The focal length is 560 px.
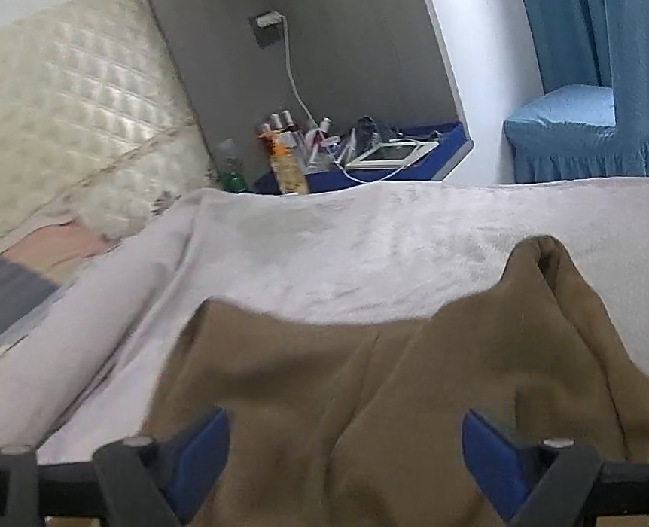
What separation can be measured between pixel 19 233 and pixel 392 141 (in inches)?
32.93

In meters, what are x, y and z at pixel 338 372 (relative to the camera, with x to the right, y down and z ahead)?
(0.009, 0.072, 0.369)

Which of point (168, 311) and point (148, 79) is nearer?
point (168, 311)

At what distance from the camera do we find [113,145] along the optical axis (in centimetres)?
109.0

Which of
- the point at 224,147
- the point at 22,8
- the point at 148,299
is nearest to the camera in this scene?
the point at 148,299

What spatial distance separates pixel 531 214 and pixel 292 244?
0.851ft

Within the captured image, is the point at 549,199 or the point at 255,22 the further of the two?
the point at 255,22

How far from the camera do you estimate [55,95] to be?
0.992 metres

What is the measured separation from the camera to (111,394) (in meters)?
0.491

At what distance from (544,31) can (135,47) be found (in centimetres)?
127.0

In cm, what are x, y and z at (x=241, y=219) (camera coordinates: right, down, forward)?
(-10.6, -5.6, 70.8)

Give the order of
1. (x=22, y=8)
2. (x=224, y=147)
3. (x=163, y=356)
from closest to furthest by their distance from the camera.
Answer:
(x=163, y=356) → (x=22, y=8) → (x=224, y=147)

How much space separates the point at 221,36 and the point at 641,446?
4.428ft

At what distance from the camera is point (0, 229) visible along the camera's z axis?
2.962ft

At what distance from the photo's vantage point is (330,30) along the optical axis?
4.398ft

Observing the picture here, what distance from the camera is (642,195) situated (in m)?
0.482

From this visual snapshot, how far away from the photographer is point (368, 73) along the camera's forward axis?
1.350 m

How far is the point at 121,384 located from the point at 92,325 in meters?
0.153

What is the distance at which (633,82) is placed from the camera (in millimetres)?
1047

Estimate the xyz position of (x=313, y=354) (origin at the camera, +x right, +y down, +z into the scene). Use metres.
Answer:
(-0.008, 0.065, 0.395)

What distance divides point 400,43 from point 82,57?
0.725m

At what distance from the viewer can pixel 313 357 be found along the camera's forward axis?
1.286 ft
